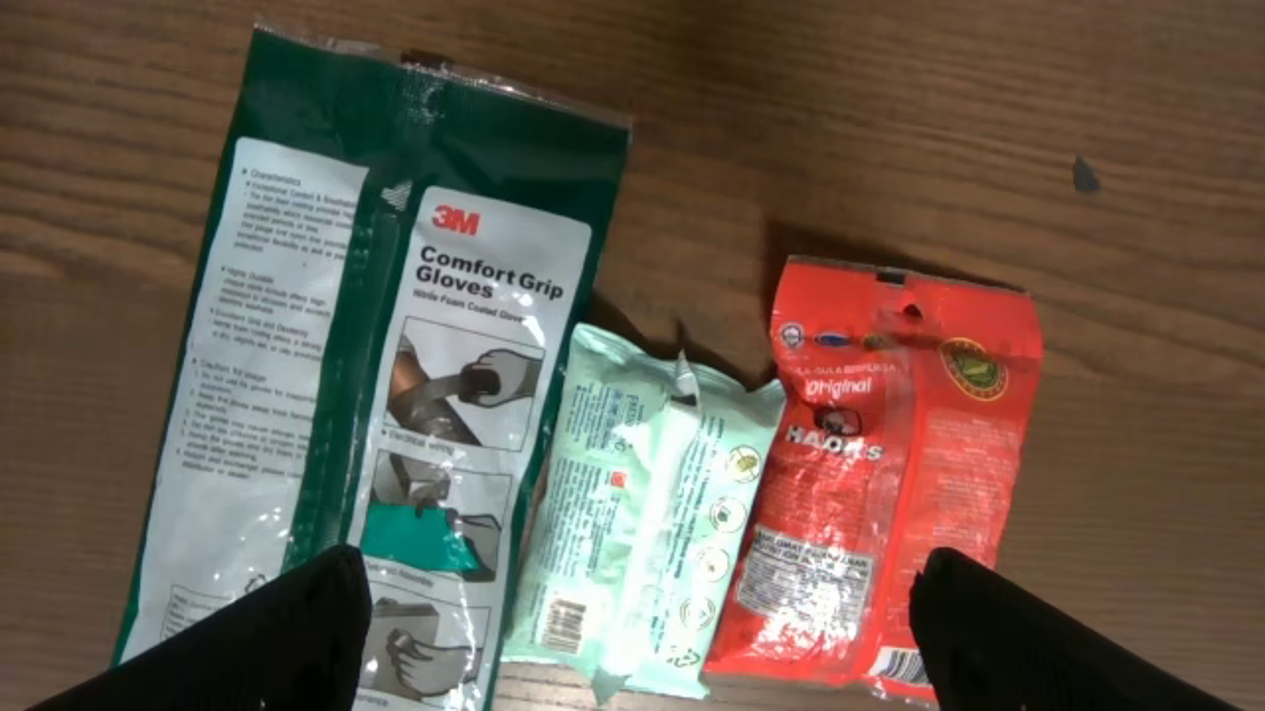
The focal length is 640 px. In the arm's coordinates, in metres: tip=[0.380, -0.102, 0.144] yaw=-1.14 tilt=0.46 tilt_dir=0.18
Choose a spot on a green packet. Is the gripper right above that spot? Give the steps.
Green packet: pixel (665, 431)
Where the gripper would land: (588, 448)
Gap right in the picture: about 0.026 m
Gap up in the picture: about 0.006 m
Picture right, in the arm's axes = (cos(yaw), sin(yaw)) = (cos(-1.14), sin(-1.14)) = (0.418, -0.909)
Picture up, in the arm's axes = (-sin(yaw), cos(yaw)) = (0.909, 0.418)
Move = gap right * picture right + gap up * picture up = 0.026 * (0.418, -0.909) + 0.006 * (0.909, 0.418) = (0.016, -0.021) m
Target = tip + move = (0.380, -0.102) + (0.016, -0.021) = (0.396, -0.123) m
Distance to move = sqrt(0.016^2 + (-0.021)^2) = 0.026 m
Lined up (within 0.02 m)? 0.026 >= 0.02, so no
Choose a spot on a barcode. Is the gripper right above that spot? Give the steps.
Barcode: pixel (564, 621)
Where the gripper would land: (588, 448)
Gap right in the picture: about -0.008 m
Gap up in the picture: about -0.063 m
Picture right, in the arm's axes = (cos(yaw), sin(yaw)) = (cos(-1.14), sin(-1.14)) = (0.418, -0.909)
Picture up, in the arm's axes = (-sin(yaw), cos(yaw)) = (0.909, 0.418)
Move = gap right * picture right + gap up * picture up = -0.008 * (0.418, -0.909) + (-0.063) * (0.909, 0.418) = (-0.061, -0.019) m
Target = tip + move = (0.380, -0.102) + (-0.061, -0.019) = (0.319, -0.121) m
Distance to move = sqrt((-0.061)^2 + (-0.019)^2) = 0.064 m
Lined up (within 0.02 m)? 0.064 >= 0.02, so no
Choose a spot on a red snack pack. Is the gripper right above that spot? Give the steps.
Red snack pack: pixel (906, 348)
Where the gripper would land: (588, 448)
Gap right in the picture: about 0.113 m
Gap up in the picture: about 0.036 m
Picture right, in the arm's axes = (cos(yaw), sin(yaw)) = (cos(-1.14), sin(-1.14)) = (0.418, -0.909)
Picture up, in the arm's axes = (-sin(yaw), cos(yaw)) = (0.909, 0.418)
Move = gap right * picture right + gap up * picture up = 0.113 * (0.418, -0.909) + 0.036 * (0.909, 0.418) = (0.080, -0.088) m
Target = tip + move = (0.380, -0.102) + (0.080, -0.088) = (0.460, -0.190) m
Distance to move = sqrt(0.080^2 + (-0.088)^2) = 0.119 m
Lined up (within 0.02 m)? 0.119 >= 0.02, so no
